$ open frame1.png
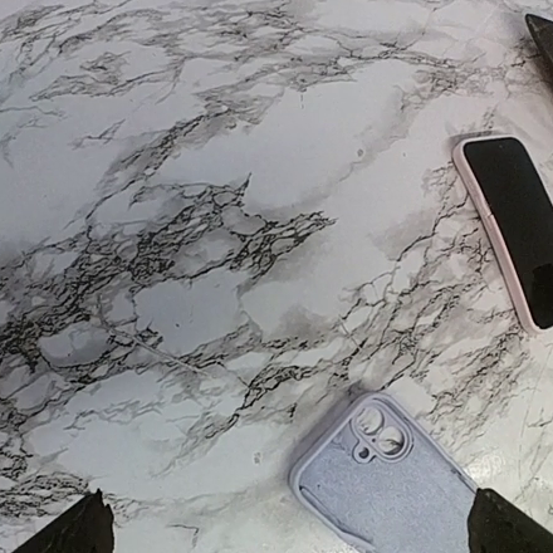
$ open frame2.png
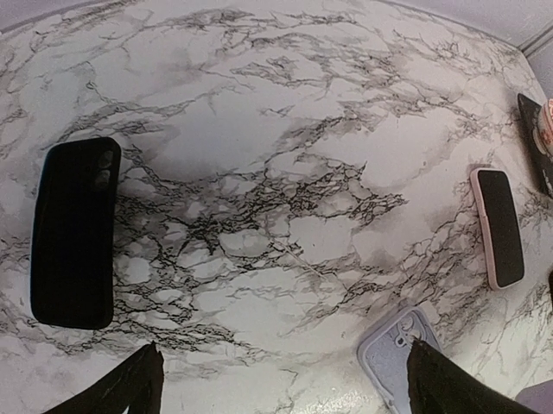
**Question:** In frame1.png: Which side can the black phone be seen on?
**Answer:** right

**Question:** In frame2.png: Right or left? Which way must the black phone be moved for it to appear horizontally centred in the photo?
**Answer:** right

